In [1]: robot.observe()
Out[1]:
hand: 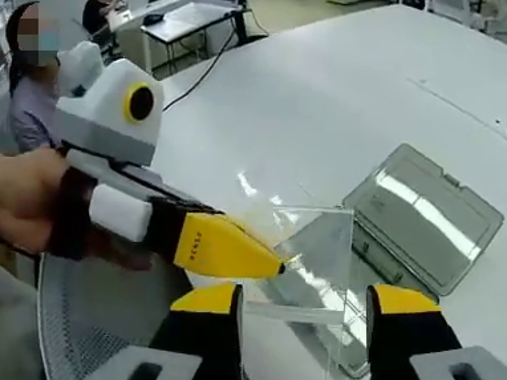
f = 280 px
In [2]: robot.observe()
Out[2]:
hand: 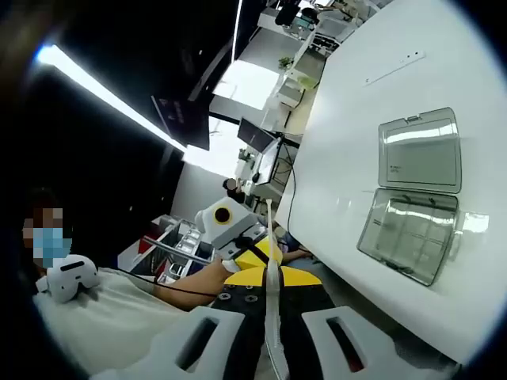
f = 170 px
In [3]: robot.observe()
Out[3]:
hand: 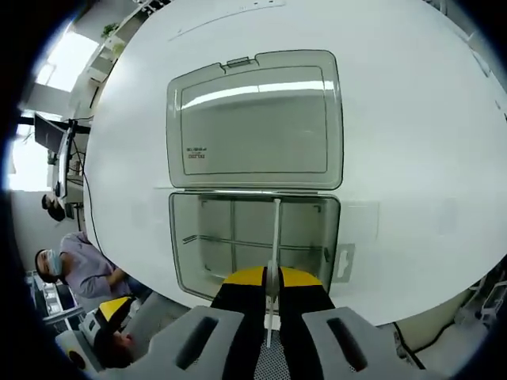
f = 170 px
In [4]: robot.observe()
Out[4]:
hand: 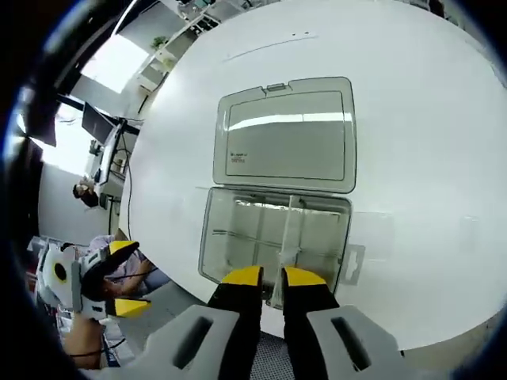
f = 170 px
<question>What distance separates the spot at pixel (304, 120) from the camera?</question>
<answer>158 mm.</answer>
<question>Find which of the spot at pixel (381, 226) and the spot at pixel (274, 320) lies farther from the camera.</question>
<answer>The spot at pixel (274, 320).</answer>
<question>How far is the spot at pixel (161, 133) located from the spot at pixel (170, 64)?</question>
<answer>3684 mm.</answer>
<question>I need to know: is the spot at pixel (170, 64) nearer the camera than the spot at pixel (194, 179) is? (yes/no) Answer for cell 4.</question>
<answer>No.</answer>
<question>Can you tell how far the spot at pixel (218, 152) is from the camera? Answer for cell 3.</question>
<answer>148 mm.</answer>
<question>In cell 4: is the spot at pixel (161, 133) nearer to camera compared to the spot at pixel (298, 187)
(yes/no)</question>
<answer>No.</answer>
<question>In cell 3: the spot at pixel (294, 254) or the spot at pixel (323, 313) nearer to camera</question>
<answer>The spot at pixel (323, 313).</answer>
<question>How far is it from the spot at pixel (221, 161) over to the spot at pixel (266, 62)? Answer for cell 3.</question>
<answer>100 mm.</answer>
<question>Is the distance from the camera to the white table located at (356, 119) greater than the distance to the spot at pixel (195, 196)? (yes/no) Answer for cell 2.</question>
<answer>No.</answer>
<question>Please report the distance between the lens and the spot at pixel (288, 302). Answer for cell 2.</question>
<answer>65 mm.</answer>
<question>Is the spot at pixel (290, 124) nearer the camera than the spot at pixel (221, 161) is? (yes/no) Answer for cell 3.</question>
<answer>Yes.</answer>
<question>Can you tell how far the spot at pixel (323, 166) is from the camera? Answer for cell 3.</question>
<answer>130 mm.</answer>
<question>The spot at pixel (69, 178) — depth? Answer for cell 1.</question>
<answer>131 mm.</answer>
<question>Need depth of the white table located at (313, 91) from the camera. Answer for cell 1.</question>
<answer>551 mm.</answer>
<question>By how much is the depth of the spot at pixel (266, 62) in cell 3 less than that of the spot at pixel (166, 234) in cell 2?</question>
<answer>1998 mm.</answer>
